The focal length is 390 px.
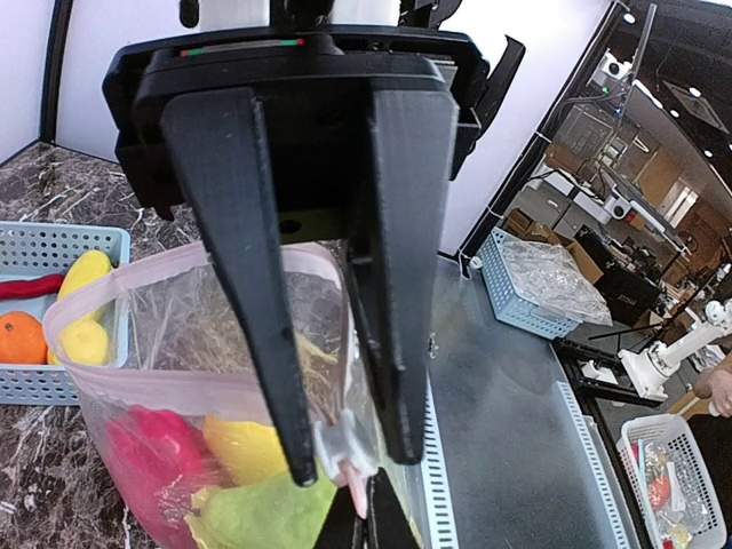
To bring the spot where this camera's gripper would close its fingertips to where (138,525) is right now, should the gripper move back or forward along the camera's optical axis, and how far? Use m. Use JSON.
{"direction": "forward", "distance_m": 0.177}

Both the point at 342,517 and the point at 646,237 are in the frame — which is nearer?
the point at 342,517

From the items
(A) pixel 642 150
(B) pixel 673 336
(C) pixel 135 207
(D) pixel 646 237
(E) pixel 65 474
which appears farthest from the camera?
(D) pixel 646 237

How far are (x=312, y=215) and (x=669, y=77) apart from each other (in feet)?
14.328

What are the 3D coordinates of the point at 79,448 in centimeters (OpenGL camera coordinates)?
(-27.1, -16.9, -29.3)

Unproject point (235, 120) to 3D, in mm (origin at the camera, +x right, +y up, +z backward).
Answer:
(-23, 30, -70)

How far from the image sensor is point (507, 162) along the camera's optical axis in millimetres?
772

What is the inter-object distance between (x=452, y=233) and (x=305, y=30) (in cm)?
83.6

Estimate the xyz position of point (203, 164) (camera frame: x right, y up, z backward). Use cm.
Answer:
(-2.9, 2.1, -6.8)

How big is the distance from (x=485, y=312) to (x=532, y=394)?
0.208m

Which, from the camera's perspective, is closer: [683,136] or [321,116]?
[321,116]

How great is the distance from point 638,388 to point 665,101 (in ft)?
12.138

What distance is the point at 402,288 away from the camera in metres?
0.071

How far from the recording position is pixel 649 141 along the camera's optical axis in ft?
10.365

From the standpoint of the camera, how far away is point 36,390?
0.277 meters

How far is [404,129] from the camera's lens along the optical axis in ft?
0.246

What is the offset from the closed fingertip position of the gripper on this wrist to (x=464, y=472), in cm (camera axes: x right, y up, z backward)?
(14.3, -20.9, -37.4)

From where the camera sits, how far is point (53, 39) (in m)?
0.520

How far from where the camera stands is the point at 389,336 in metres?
0.070

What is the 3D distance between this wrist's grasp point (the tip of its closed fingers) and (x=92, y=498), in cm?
33.7

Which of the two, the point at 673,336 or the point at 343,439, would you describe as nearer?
the point at 343,439

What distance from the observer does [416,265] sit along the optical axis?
72mm

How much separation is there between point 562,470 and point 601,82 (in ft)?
2.446

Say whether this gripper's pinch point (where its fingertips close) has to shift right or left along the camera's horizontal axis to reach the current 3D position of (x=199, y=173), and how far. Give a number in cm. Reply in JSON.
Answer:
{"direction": "left", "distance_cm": 3.2}

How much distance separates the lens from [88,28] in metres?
0.541

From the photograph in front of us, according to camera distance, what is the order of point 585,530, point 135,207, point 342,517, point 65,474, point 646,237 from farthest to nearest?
1. point 646,237
2. point 135,207
3. point 585,530
4. point 65,474
5. point 342,517

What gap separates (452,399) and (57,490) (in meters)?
0.526
